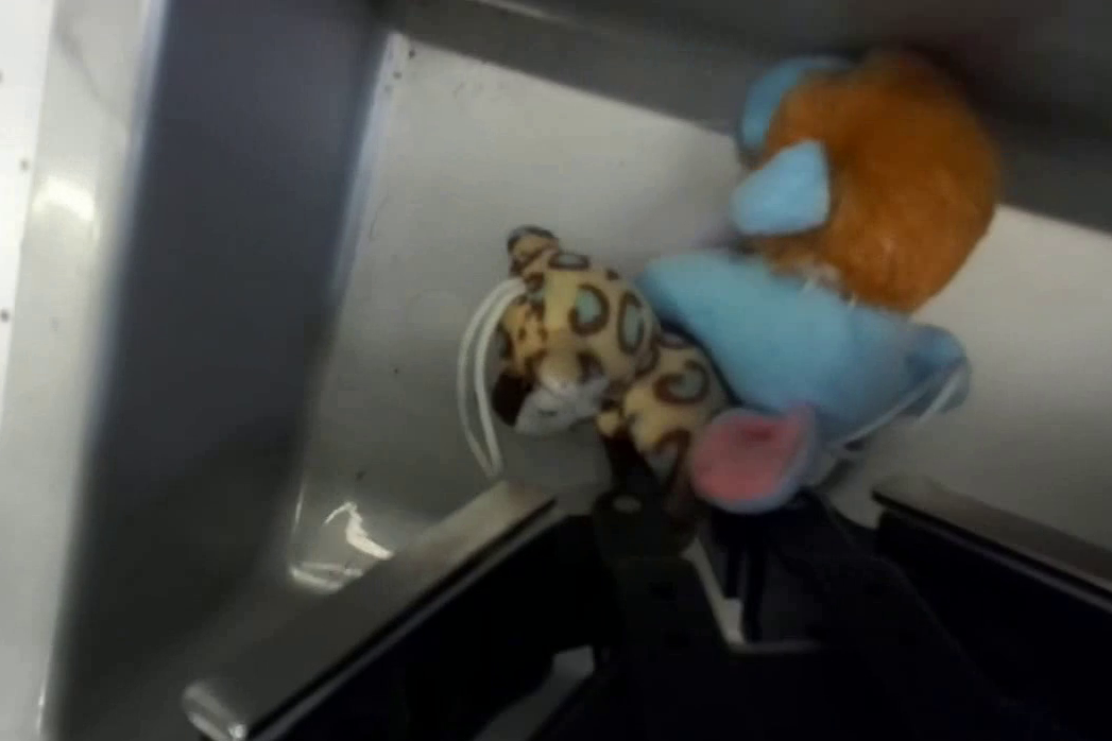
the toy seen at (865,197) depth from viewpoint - 13.0 cm
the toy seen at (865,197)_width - 4.7 cm
